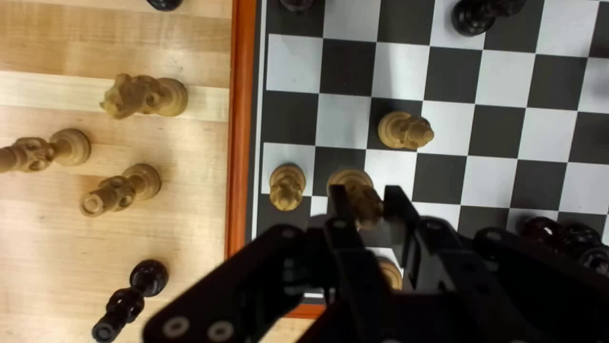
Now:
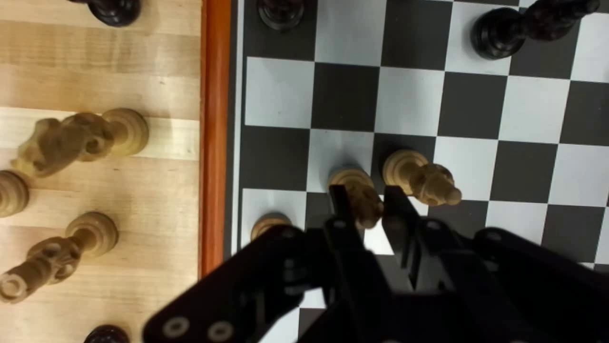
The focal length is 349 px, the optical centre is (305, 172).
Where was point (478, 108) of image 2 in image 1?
[458, 77]
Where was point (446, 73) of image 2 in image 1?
[431, 48]
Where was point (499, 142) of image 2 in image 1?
[476, 105]
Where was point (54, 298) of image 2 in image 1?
[108, 235]
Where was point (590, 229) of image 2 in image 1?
[554, 180]
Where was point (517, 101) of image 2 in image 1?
[491, 71]
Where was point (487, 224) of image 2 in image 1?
[466, 180]
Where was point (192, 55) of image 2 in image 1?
[224, 34]
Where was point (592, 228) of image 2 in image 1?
[556, 180]
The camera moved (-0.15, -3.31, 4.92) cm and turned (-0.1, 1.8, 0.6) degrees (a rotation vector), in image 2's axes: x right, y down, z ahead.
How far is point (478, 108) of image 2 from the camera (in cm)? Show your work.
In image 1: (458, 77)
Lens distortion: small
With the camera's turn undone = (458, 77) rotated by (0.1, -1.8, -0.6) degrees = (444, 76)
Shift in x = 444 - 478 = -34 px
Pixels from centre = 444 - 305 = 139 px
Depth = (focal length * move right - pixels from centre * move ahead) / shift = (349 * (-0.15) - 139 * 4.92) / (-34) = (-52.35 - 683.88) / (-34) = -736.23 / (-34) = 21.7 cm
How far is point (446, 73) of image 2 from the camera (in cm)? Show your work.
In image 1: (431, 48)
Lens distortion: small
With the camera's turn undone = (431, 48) rotated by (0.1, -1.8, -0.6) degrees = (418, 47)
Shift in x = 418 - 446 = -28 px
Pixels from centre = 418 - 305 = 113 px
Depth = (focal length * move right - pixels from centre * move ahead) / shift = (349 * (-0.15) - 113 * 4.92) / (-28) = (-52.35 - 555.96) / (-28) = -608.31 / (-28) = 21.7 cm
